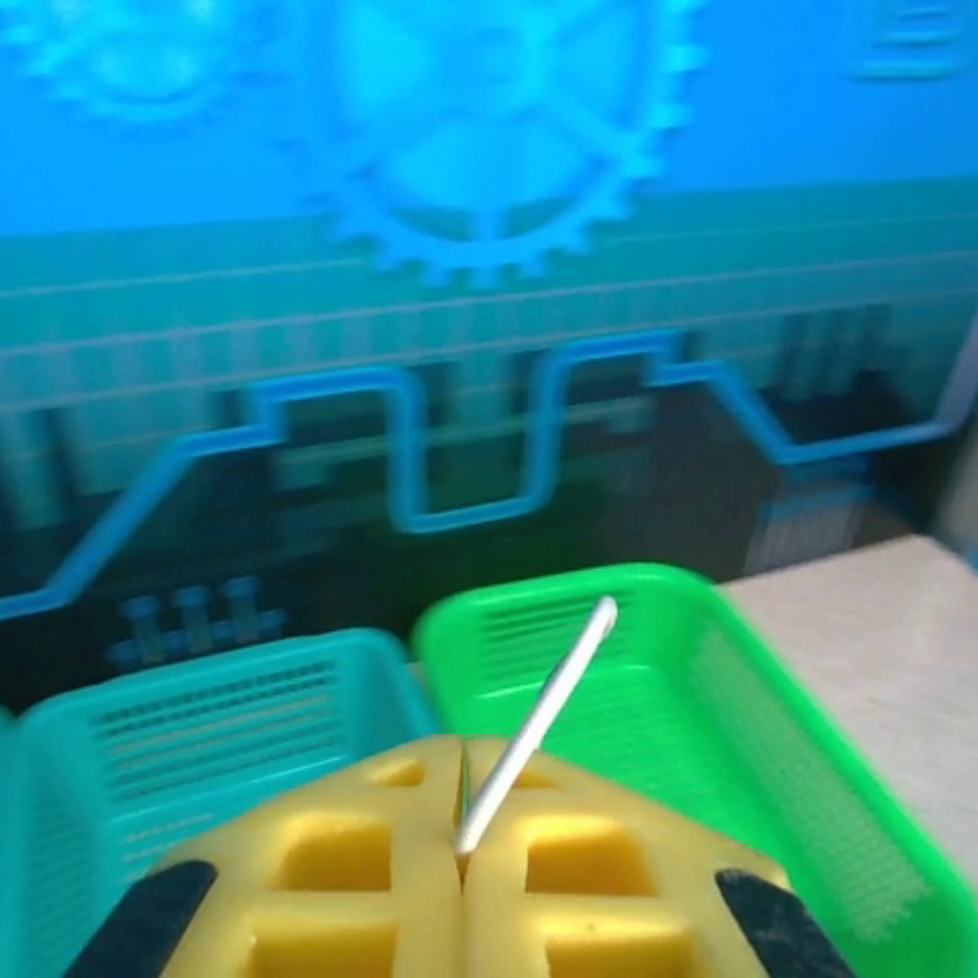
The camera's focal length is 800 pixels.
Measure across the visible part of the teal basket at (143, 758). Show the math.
Actual size: about 25.7 cm
Edges: (27, 854), (370, 632)
Size in pixels = sqrt((370 - 27)^2 + (854 - 632)^2) = 409 px
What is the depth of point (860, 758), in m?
0.526
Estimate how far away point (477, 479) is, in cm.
64.5
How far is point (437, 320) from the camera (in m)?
0.559
